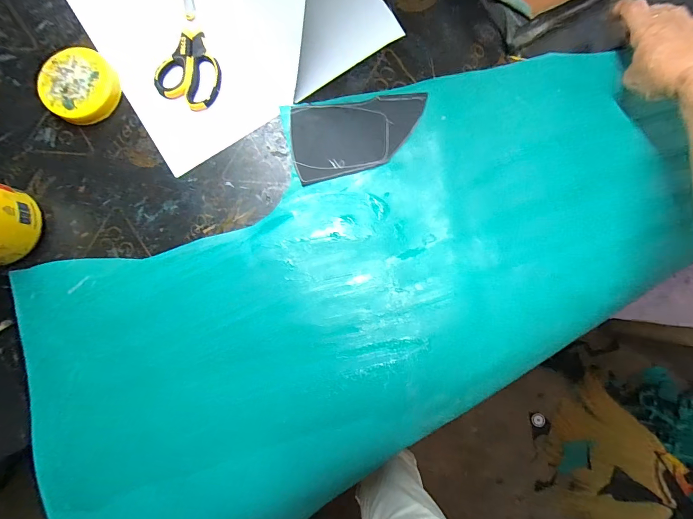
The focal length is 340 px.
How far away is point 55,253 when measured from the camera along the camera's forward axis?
1.445 ft

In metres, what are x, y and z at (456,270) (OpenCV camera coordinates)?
(0.128, 0.013, 0.393)

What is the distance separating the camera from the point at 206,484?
0.391 metres

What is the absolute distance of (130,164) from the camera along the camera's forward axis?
0.417m

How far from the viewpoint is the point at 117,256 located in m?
0.419

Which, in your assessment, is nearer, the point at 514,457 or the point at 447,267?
the point at 447,267

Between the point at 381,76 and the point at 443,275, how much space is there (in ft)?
0.858

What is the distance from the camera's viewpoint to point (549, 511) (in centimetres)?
103.7

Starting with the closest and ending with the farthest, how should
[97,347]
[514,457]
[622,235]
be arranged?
[622,235] → [97,347] → [514,457]

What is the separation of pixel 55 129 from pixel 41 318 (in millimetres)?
232

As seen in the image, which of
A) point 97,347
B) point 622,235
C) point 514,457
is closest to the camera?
point 622,235

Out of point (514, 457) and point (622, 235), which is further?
point (514, 457)

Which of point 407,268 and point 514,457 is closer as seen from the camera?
point 407,268

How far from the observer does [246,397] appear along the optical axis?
39.6 centimetres

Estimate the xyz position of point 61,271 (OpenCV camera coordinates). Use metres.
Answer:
(-0.348, 0.015, 0.412)

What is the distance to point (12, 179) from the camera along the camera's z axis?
41.8 cm

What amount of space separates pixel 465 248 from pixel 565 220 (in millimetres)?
121

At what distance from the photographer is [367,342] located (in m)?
0.389

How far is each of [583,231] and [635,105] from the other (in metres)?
0.167

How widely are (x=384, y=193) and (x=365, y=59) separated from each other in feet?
0.573

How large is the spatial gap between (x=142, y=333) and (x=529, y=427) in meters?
1.165

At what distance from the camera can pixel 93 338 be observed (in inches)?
16.67

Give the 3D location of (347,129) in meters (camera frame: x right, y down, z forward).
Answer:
(0.001, -0.161, 0.417)
